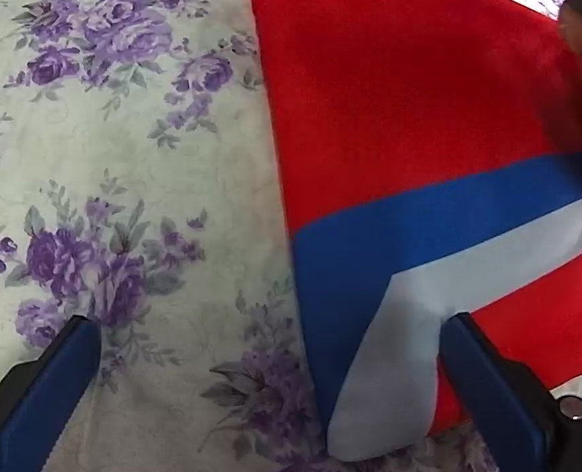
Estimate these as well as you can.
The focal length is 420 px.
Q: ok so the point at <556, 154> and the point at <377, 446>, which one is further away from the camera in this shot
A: the point at <556, 154>
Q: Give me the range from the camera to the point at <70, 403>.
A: 3.3 inches
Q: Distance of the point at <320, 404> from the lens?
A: 4.1 inches
